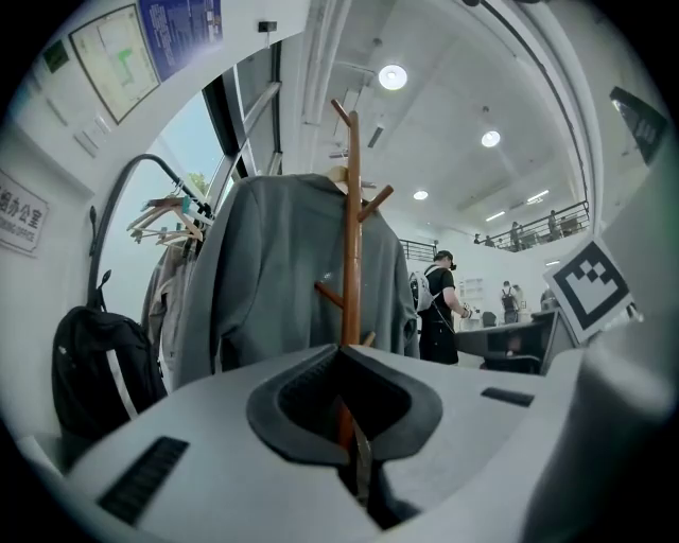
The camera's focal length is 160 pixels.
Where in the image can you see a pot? I can't spot any pot.
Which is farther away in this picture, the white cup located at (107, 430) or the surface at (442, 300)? I can't see the white cup here.
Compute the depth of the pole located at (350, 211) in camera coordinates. Roughly 32 cm.
